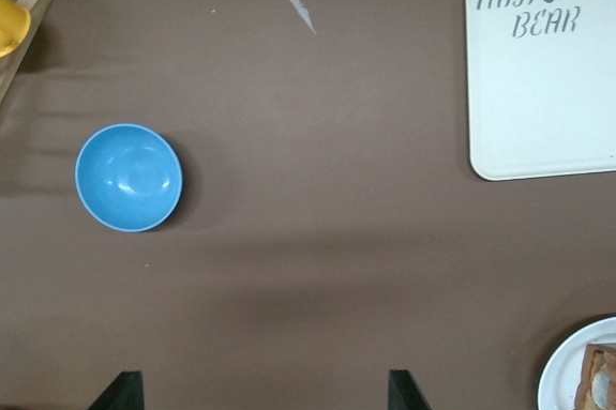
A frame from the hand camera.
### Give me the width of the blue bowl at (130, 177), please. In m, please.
0.131 m.

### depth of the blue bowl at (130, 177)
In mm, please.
553 mm.

